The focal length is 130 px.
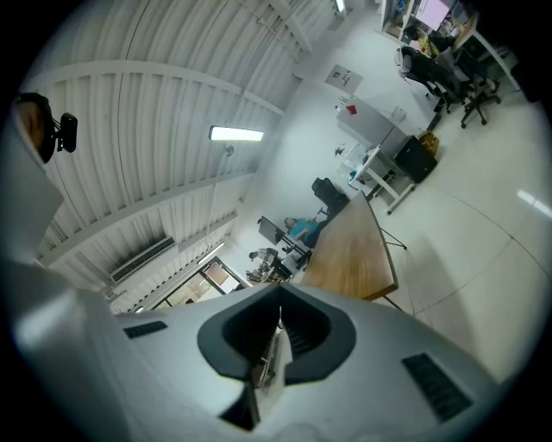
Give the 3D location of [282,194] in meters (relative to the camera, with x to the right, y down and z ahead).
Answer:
(0.104, -0.593, 3.017)

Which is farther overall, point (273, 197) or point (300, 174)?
point (273, 197)

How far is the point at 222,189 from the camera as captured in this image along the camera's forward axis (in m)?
2.790

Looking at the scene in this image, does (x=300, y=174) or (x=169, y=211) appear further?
(x=300, y=174)

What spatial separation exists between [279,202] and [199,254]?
3245mm

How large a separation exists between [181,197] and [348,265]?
7.281ft

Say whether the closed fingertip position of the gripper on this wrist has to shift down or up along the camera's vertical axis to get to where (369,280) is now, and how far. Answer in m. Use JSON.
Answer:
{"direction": "down", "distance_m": 0.119}

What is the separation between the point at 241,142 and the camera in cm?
222.6

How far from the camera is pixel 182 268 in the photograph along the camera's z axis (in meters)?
3.474

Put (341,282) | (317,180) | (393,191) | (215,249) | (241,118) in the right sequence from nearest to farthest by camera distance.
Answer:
1. (341,282)
2. (393,191)
3. (241,118)
4. (317,180)
5. (215,249)

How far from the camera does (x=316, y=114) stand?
1974 millimetres

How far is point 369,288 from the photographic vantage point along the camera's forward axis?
28.1 cm

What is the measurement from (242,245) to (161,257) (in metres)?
2.913

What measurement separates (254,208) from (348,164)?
8.724ft

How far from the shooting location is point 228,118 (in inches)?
62.97

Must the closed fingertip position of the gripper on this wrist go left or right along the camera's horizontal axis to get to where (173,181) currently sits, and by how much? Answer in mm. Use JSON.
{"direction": "left", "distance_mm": 1538}

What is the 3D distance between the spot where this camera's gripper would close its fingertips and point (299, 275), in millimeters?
3070

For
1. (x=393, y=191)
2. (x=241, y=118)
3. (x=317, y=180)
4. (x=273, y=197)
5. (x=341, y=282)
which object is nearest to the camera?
(x=341, y=282)

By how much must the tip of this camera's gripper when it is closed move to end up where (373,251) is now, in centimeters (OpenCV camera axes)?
(32.3, 5.2, 26.0)

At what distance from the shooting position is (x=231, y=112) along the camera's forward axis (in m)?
1.548

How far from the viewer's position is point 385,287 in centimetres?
23.6

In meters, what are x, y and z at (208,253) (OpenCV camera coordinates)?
(-2.225, 1.069, 3.799)

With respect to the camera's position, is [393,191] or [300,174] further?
[300,174]

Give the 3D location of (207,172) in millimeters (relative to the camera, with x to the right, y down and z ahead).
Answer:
(-1238, -837, 2047)

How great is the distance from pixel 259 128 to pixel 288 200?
168.3 centimetres

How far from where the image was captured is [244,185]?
11.249ft

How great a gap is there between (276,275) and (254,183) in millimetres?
2460
